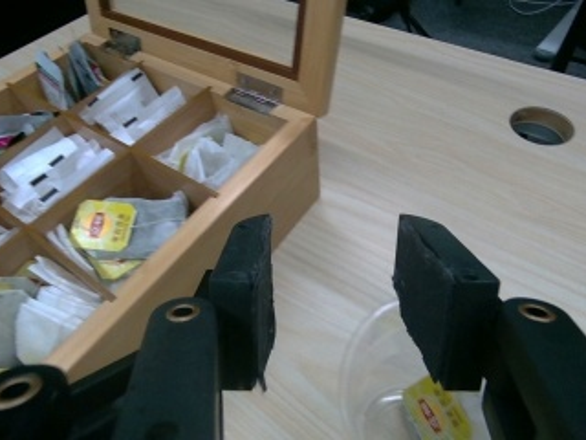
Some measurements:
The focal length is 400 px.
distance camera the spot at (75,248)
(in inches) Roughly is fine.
8 in
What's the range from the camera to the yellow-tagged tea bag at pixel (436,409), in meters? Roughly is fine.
0.17 m
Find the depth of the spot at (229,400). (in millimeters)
217 mm
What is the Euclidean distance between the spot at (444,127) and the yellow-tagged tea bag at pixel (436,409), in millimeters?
239 mm
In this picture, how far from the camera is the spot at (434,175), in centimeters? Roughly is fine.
30 cm
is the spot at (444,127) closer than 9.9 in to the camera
no
